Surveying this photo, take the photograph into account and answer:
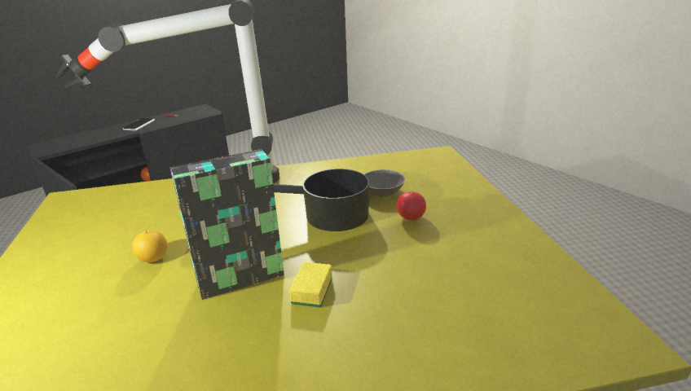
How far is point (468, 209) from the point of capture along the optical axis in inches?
49.08

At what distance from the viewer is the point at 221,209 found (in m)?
0.899

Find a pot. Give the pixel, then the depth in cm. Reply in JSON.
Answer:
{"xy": [333, 208], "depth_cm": 114.4}

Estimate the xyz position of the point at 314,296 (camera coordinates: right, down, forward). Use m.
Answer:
(-0.060, 0.198, 0.920)

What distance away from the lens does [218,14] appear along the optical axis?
1200 mm

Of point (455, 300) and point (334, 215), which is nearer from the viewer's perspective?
point (455, 300)

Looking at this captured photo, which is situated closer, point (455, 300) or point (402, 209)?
point (455, 300)

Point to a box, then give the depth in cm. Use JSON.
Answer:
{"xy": [230, 221], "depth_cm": 91.7}

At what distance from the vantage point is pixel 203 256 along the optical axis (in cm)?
92.4

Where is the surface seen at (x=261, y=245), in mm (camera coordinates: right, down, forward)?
(-174, 103, 971)

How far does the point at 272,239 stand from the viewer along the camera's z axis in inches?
38.47

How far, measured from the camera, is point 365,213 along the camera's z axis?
1200 mm

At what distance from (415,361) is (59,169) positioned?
73.97 inches

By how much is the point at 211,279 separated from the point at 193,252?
76 mm

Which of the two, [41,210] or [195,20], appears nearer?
[195,20]

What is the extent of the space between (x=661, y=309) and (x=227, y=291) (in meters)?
1.801

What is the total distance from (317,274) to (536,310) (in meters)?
0.432

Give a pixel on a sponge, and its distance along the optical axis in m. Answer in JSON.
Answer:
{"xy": [311, 284], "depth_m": 0.939}

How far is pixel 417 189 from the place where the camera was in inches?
53.53

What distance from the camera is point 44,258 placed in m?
1.120

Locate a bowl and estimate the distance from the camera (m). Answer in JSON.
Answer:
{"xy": [385, 182], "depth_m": 1.385}
